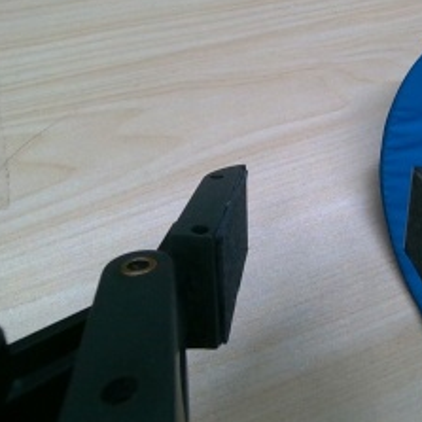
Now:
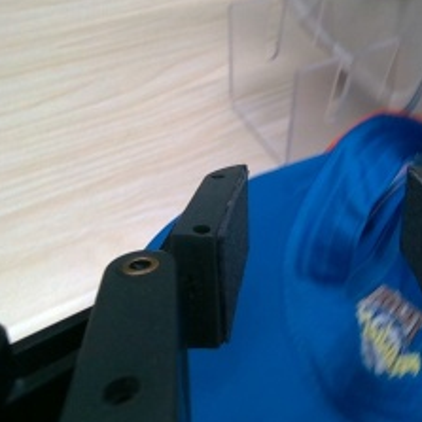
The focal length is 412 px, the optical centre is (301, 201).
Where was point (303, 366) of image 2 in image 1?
out of view
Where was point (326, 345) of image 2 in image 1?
out of view
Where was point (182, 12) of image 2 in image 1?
out of view
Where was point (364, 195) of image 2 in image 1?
out of view
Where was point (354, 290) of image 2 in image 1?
out of view
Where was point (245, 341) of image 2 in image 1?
out of view
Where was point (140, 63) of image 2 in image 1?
out of view
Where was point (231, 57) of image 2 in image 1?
out of view
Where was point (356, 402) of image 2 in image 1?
out of view
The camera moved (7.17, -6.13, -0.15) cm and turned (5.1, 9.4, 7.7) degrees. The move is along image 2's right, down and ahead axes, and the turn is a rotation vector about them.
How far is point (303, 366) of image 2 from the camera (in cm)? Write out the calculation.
In image 1: out of view, so can't triangulate
Depth ≈ 16.5 cm
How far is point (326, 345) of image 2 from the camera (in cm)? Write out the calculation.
In image 1: out of view, so can't triangulate
Depth ≈ 16.8 cm
